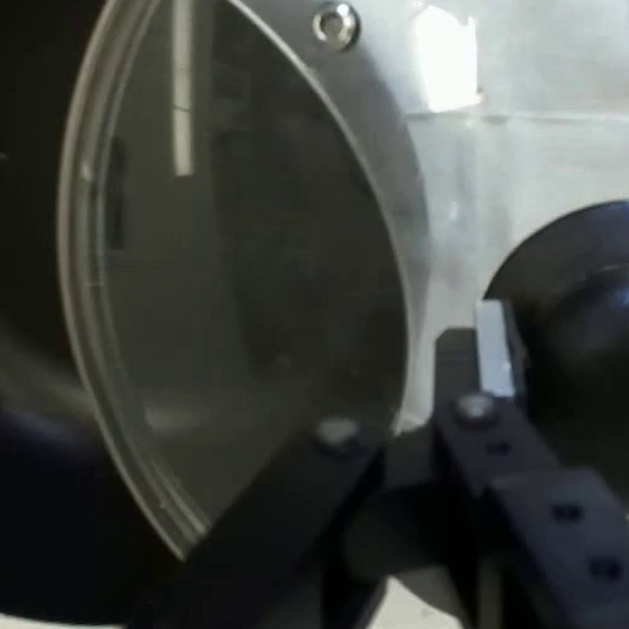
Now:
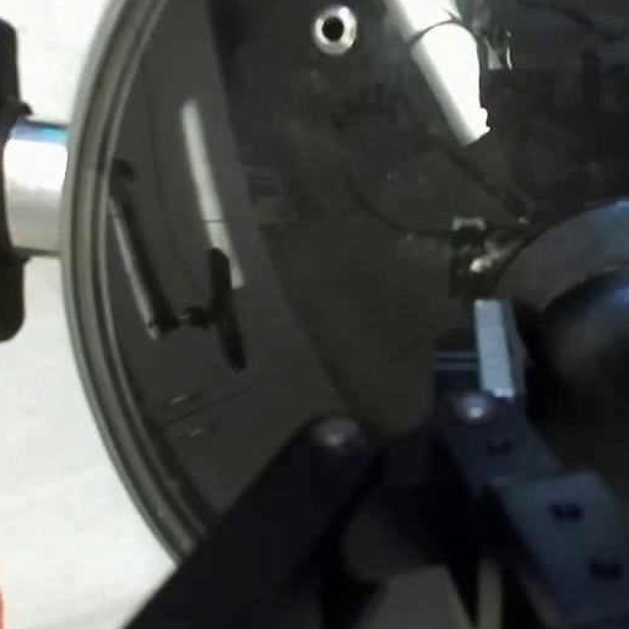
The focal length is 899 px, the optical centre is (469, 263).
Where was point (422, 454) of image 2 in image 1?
on the gripper
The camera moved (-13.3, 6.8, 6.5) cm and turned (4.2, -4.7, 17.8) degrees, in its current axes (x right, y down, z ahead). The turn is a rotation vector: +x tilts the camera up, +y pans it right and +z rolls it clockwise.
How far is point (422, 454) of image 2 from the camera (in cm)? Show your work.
Same point in image 1: it moves with the camera, so can't triangulate
Depth by eye ≈ 12.3 cm
